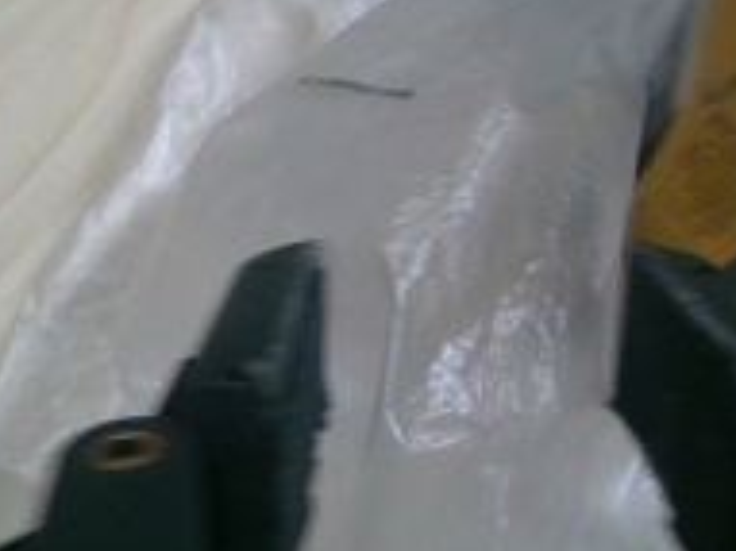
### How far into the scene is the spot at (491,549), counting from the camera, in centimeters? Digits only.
17.8

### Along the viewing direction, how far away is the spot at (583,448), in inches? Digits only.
7.2

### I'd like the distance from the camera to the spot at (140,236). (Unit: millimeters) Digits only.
205

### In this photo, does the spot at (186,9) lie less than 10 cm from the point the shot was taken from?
No

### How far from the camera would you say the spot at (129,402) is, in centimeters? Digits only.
18.7

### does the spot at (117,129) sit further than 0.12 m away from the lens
Yes

